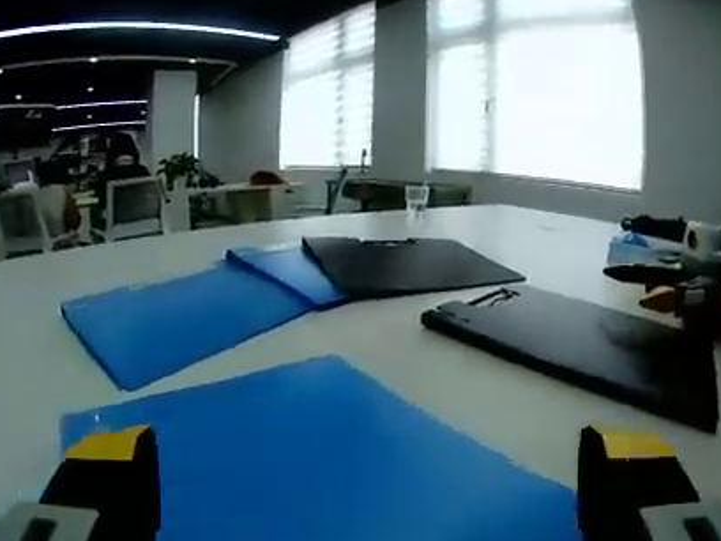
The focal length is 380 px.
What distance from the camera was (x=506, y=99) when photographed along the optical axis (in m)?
2.393

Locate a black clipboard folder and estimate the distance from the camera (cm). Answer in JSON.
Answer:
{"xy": [409, 264], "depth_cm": 61.1}

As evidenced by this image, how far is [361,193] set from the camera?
337.0cm

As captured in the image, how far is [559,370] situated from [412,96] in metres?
3.248

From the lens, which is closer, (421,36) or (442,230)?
(442,230)

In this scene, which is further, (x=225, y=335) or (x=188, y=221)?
(x=188, y=221)

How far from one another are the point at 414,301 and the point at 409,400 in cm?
22.3

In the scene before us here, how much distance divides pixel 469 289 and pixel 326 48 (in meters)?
4.405

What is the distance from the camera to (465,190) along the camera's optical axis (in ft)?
9.208

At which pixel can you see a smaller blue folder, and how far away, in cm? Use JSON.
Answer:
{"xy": [285, 274], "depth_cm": 53.3}

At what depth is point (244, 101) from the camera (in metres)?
5.851

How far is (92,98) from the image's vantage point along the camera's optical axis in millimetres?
5064

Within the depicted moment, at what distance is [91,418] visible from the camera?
206 millimetres

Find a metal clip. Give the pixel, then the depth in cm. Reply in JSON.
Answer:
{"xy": [493, 297], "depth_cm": 48.1}

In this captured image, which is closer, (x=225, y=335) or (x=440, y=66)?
(x=225, y=335)

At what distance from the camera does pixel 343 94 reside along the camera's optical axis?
3842 millimetres

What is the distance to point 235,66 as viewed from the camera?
5.704 m

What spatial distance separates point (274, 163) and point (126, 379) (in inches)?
211.34

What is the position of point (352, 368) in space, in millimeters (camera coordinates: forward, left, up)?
(317, 7, -85)

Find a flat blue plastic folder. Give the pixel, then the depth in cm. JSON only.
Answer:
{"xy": [341, 490], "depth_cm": 18.4}

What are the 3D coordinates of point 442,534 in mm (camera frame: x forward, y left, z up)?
(152, -40, -135)
